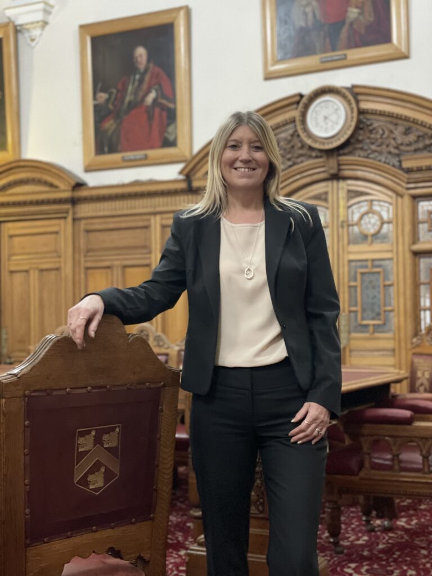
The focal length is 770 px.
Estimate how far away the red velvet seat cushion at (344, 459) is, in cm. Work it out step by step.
Edges: (327, 459), (362, 459)
Actual size ~ 18.9 cm
Size in pixels = 362 - 327 = 35 px
Distance = focal length * actual size / size in pixels = 770 * 18.9 / 35 = 415.8 cm
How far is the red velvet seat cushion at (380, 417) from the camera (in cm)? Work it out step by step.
Edges: (346, 415), (413, 416)
Actual size ~ 34.7 cm
Size in pixels = sqrt((413 - 346)**2 + (416 - 415)**2) = 67 px
Distance = focal length * actual size / size in pixels = 770 * 34.7 / 67 = 398.8 cm
